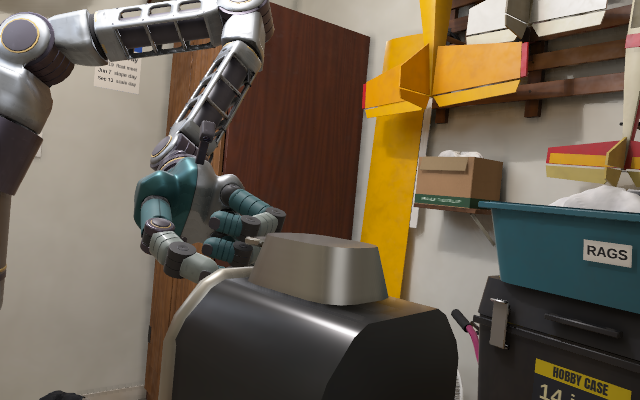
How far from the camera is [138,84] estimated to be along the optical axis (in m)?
2.373

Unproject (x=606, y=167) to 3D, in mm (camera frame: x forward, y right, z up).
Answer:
(1250, 717, 81)

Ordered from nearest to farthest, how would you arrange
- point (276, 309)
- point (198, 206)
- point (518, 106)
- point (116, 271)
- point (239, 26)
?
point (276, 309) → point (198, 206) → point (239, 26) → point (518, 106) → point (116, 271)

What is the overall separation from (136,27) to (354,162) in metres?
1.365

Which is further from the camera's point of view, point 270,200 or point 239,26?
point 270,200

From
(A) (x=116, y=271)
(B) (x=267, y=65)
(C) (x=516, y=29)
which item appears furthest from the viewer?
(A) (x=116, y=271)

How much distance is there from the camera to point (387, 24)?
2253mm

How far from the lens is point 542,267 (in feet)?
2.377

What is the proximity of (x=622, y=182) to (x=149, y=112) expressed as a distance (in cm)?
199.2

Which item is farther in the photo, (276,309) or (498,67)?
(498,67)

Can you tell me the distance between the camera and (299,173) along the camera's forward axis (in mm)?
2146

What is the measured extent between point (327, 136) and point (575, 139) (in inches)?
40.17

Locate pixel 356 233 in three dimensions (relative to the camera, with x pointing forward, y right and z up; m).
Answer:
(2.334, 0.171, -0.157)

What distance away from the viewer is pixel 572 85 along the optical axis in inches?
60.03

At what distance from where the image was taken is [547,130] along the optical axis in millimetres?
1619

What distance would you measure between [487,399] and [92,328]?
2038mm

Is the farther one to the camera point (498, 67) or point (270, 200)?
point (270, 200)

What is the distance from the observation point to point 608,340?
0.664 m

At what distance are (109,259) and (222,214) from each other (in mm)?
1975

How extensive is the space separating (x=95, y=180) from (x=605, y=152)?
203.2 cm

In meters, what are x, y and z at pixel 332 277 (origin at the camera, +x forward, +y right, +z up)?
(0.327, 0.008, -0.051)

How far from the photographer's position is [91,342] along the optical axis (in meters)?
2.329

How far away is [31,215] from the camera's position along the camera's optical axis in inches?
84.51
